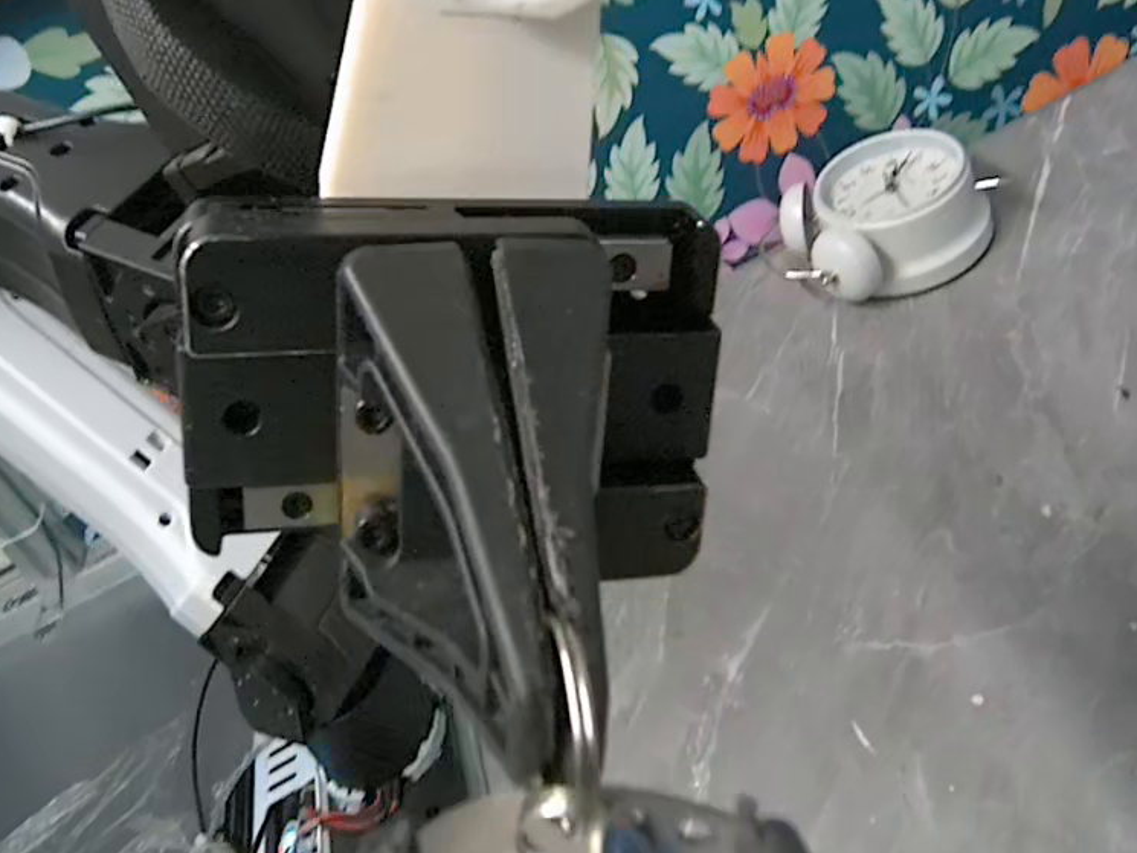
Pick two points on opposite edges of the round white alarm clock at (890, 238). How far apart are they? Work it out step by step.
True size ~ 11.7 cm
Edges: (850, 145), (915, 295)
Size in pixels = sqrt((915 - 850)**2 + (295 - 145)**2) = 163 px
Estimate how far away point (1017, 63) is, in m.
0.846
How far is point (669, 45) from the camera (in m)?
0.771
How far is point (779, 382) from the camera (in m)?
0.654
